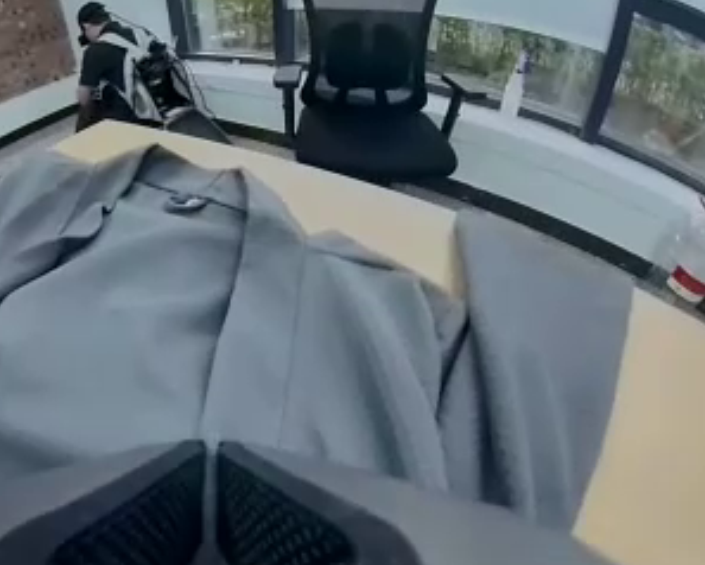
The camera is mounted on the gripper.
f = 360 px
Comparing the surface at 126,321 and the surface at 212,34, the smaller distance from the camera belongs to the surface at 126,321.
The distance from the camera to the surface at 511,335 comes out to 19.8 cm.
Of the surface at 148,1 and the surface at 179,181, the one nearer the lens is the surface at 179,181.
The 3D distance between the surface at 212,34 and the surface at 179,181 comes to 245.0 cm.
